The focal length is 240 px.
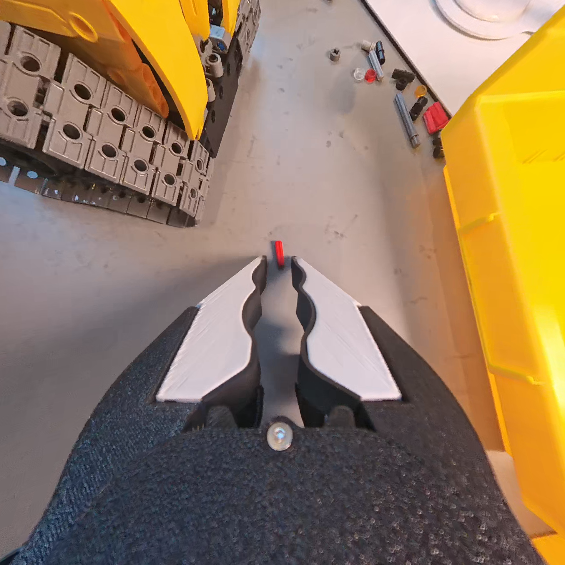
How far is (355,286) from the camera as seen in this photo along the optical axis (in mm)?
156

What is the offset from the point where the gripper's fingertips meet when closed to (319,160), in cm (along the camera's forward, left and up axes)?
(1.5, -2.6, 7.2)

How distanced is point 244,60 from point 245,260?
13.2 centimetres

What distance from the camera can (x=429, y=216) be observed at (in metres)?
0.164

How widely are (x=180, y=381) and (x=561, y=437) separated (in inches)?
5.88

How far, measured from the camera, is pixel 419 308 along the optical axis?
0.155 m

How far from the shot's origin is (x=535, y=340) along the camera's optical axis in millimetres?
103

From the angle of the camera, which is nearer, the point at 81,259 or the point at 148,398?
the point at 148,398

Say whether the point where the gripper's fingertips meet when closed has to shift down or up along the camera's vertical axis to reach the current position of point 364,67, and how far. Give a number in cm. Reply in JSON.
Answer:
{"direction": "up", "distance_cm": 14.9}

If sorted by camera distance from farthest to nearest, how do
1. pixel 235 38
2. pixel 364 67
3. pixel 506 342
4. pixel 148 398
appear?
pixel 364 67 > pixel 235 38 > pixel 506 342 > pixel 148 398

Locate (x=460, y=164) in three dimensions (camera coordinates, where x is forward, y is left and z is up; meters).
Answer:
(0.132, -0.099, 0.066)

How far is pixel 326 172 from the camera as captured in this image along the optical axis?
167 mm

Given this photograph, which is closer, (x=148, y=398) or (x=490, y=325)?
(x=148, y=398)

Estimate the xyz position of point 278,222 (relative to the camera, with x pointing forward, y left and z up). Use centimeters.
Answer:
(16.1, 0.2, 4.1)

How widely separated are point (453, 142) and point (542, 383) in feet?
0.418

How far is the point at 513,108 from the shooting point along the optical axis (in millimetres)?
124

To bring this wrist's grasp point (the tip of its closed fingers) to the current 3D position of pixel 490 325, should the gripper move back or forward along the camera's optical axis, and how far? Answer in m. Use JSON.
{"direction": "back", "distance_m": 0.031}

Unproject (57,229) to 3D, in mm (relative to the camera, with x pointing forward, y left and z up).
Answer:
(154, 147, 35)

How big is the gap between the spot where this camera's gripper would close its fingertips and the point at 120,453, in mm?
119

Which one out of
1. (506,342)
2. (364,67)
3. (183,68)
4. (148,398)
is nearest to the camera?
(148,398)

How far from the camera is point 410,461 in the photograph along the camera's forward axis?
1.88 inches

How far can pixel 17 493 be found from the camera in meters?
0.132

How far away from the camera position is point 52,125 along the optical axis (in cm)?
8.5

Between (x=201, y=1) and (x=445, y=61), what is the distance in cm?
18.0

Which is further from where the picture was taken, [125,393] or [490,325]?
[490,325]

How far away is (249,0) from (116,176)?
14.3 cm

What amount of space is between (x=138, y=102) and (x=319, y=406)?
143 millimetres
